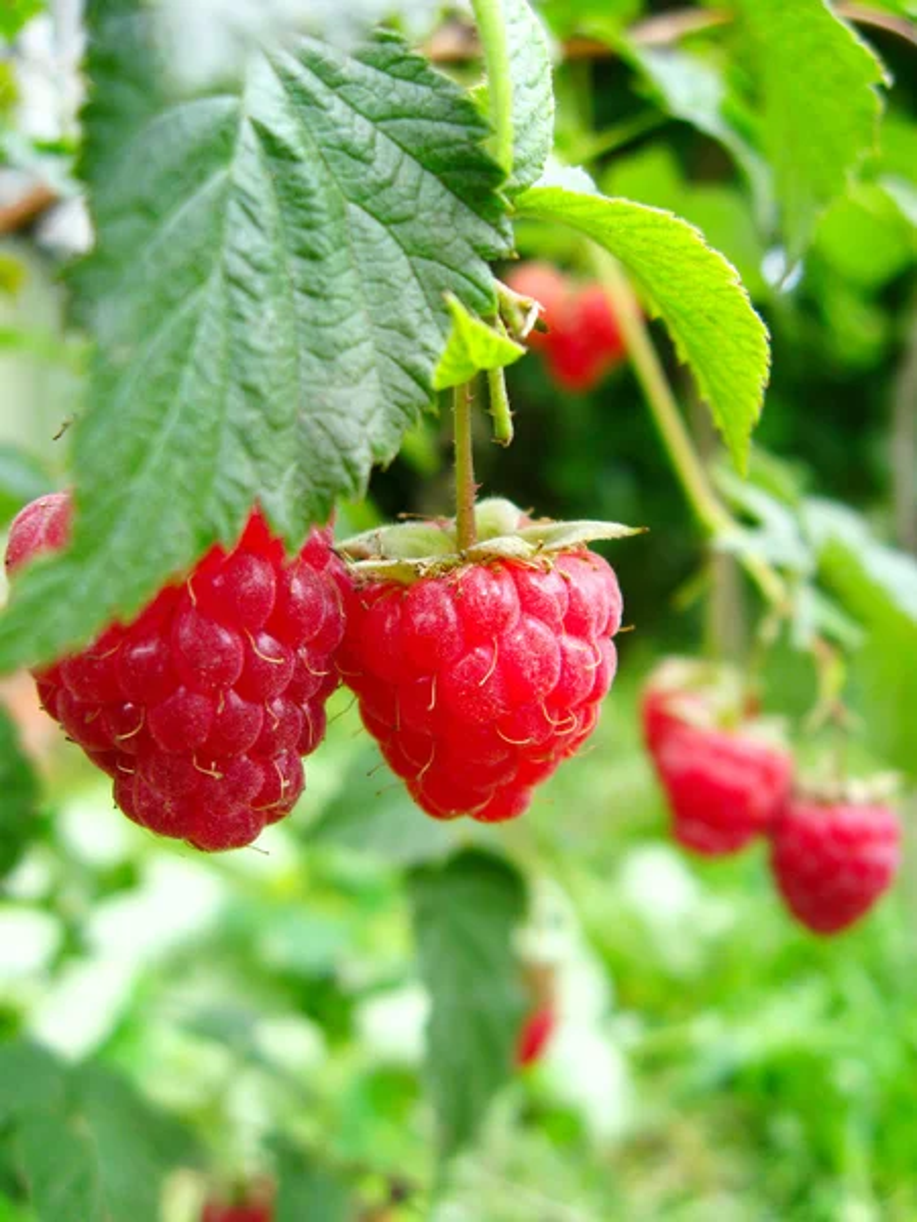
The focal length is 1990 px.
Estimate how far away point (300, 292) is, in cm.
13.6
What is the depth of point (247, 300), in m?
0.134
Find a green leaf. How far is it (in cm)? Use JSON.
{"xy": [467, 982], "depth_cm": 23.9}
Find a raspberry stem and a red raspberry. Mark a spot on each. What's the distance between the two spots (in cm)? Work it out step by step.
Raspberry stem: pixel (679, 430), depth ~ 23.1 cm
Red raspberry: pixel (483, 675), depth ~ 15.3 cm
Gap across the image ~ 3.5 cm
Depth gap = 23.1 - 15.3 = 7.8 cm
Total distance = sqrt(gap across the image**2 + depth gap**2) = sqrt(3.5**2 + 7.8**2) = 8.5 cm
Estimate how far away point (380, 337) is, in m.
0.138
